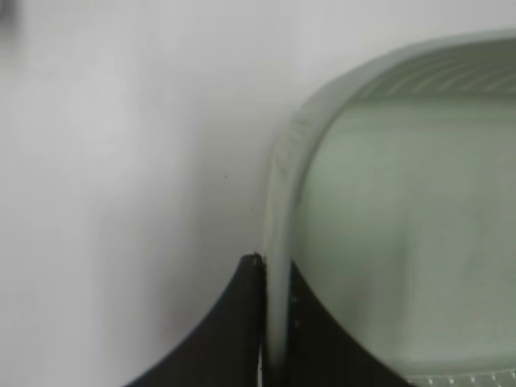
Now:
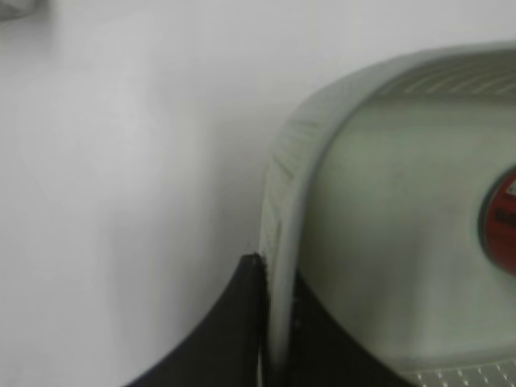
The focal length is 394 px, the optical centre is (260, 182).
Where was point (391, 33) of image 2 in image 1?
[339, 56]
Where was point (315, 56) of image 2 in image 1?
[270, 75]
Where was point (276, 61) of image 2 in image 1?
[233, 78]
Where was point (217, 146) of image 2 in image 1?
[177, 155]
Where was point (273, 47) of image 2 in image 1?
[231, 65]
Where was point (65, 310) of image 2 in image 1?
[26, 310]
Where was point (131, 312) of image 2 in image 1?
[91, 312]
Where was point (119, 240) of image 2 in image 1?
[80, 243]
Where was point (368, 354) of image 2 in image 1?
on the gripper
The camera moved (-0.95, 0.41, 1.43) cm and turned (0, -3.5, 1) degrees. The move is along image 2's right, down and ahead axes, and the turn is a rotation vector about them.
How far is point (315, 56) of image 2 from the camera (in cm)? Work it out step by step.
Same point in image 1: (270, 75)
Lens distortion: small
Corrected for the turn = (270, 75) rotated by (0, 3.5, -1) degrees = (292, 74)
Shift in x = 292 − 315 = -23 px
Pixels from centre = 292 − 260 = 32 px
Depth = (focal length × move right − pixels from centre × move ahead) / shift = (394 × (-0.95) − 32 × 1.43) / (-23) = (-374.3 − 45.76) / (-23) = -420.06 / (-23) = 18.3 cm
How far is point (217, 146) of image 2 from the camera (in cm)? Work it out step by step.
Same point in image 1: (177, 155)
Lens distortion: small
Corrected for the turn = (177, 155) rotated by (0, 3.5, -1) degrees = (201, 157)
Shift in x = 201 − 217 = -16 px
Pixels from centre = 201 − 260 = -59 px
Depth = (focal length × move right − pixels from centre × move ahead) / shift = (394 × (-0.95) − (-59) × 1.43) / (-16) = (-374.3 − (-84.37)) / (-16) = -289.93 / (-16) = 18.1 cm
